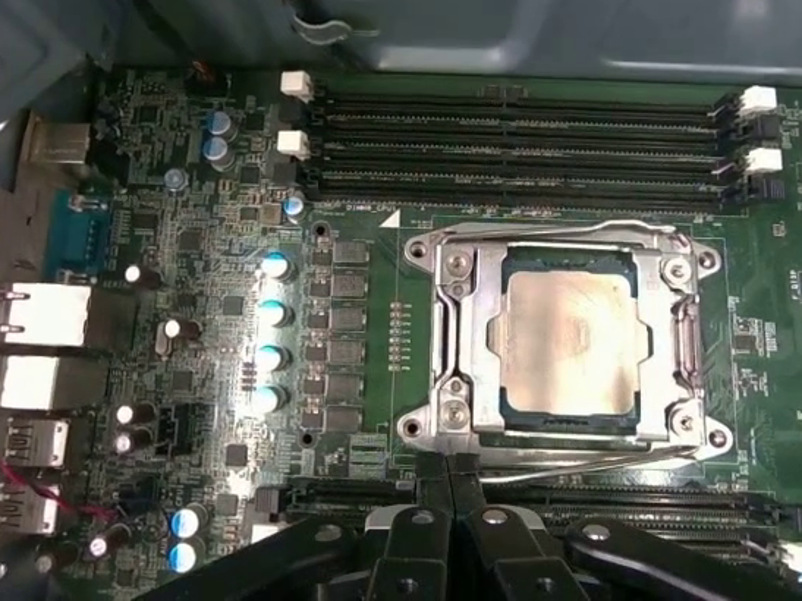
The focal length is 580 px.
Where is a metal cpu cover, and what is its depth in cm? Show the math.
Position in the image: (566, 348)
Edges: (433, 345), (700, 342)
Size in pixels = sqrt((700 - 433)^2 + (345 - 342)^2) = 267 px
True size: about 8.2 cm
Distance = focal length * true size / size in pixels = 580 * 8.2 / 267 = 17.8 cm
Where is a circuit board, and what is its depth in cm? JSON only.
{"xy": [791, 311], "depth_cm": 18.6}
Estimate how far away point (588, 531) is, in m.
0.107
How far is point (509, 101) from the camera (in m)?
0.195
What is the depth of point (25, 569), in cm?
16.1
